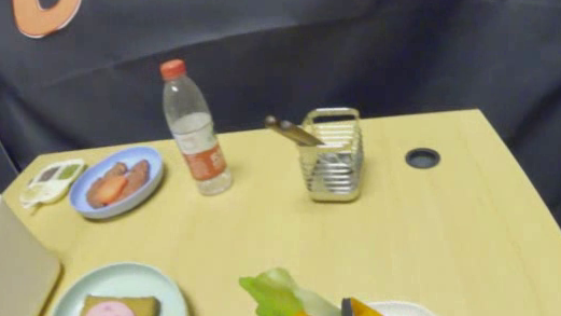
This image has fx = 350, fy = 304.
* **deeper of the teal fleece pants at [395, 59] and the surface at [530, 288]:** No teal fleece pants in view
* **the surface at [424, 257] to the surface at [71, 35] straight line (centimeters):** 98.8
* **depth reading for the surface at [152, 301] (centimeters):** 34.2
